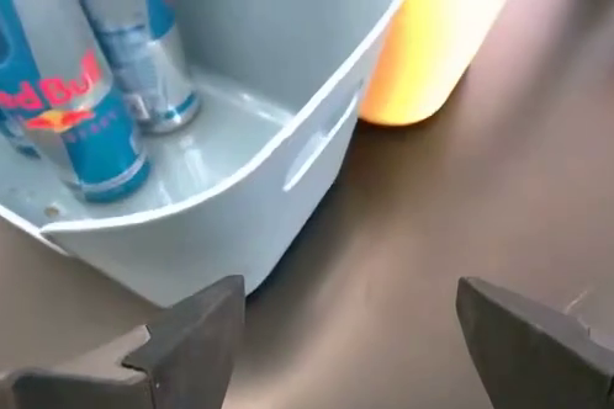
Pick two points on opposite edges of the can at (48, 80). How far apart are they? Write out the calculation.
Physical span ≈ 5.3 cm
Edges: (8, 114), (95, 43)
Span in pixels = sqrt((95 - 8)^2 + (114 - 43)^2) = 112 px
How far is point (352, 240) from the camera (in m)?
0.234
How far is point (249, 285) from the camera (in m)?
0.200
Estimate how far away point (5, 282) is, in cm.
21.6
